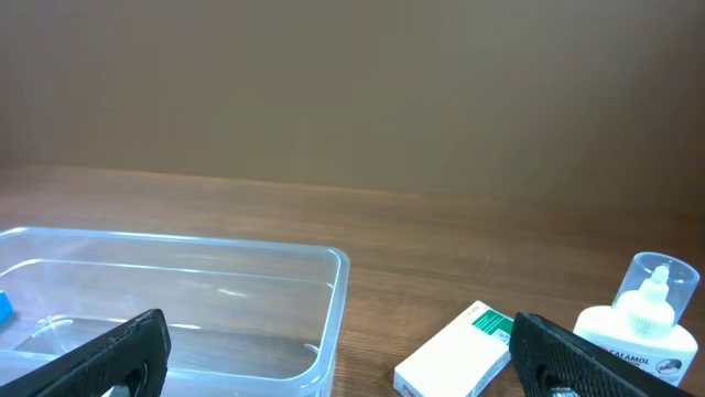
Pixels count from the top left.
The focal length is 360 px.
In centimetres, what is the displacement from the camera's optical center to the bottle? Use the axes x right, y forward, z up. (17.0, 21.2, -7.8)
